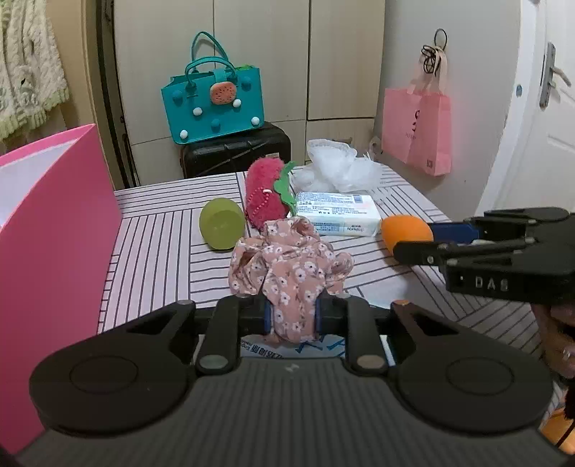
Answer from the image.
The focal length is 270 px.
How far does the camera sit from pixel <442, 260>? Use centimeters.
~14.8 centimeters

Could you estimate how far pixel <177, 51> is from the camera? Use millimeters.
~709 millimeters

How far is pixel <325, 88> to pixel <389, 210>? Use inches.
~34.0 inches

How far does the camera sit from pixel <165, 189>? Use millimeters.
~306 millimeters

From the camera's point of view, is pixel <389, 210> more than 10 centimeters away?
yes

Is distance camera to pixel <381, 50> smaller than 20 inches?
no

